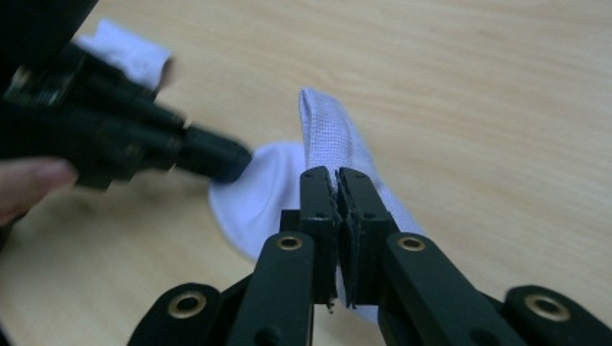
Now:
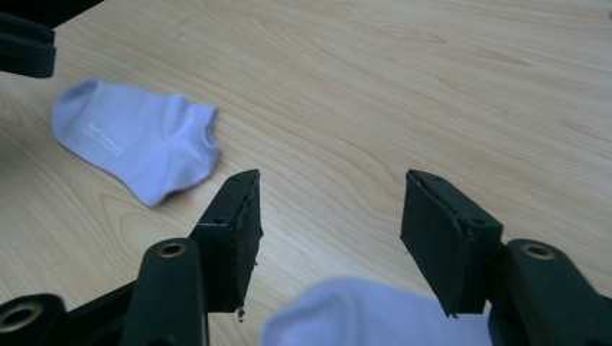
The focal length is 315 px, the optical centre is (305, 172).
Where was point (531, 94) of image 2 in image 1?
[459, 14]
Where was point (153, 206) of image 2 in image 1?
hidden
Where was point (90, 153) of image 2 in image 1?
hidden
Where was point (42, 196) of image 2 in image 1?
hidden
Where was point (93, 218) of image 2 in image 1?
hidden
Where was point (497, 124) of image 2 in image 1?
[427, 36]
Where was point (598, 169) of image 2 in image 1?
[503, 60]
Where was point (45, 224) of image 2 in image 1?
hidden
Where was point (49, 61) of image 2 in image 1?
moved
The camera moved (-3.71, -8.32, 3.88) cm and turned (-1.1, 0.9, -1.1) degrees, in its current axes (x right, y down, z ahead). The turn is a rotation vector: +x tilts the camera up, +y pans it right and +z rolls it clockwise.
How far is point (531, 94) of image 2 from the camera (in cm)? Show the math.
Match in image 1: (459, 14)
Lens distortion: small
With the camera's turn undone = (459, 14) rotated by (1.1, -0.9, 1.1) degrees = (457, 11)
Parallax in y = 11 - 94 = -83 px
Pixels from centre = 11 - 172 = -161 px
Depth = (focal length · move down - pixels from centre · move ahead) / parallax = (315 · (-8.32) - (-161) · 3.88) / (-83) = (-2620.8 - (-624.68)) / (-83) = -1996.12 / (-83) = 24.0 cm
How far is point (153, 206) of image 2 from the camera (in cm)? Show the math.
Match in image 1: hidden, so can't triangulate
Depth ≈ 21.6 cm
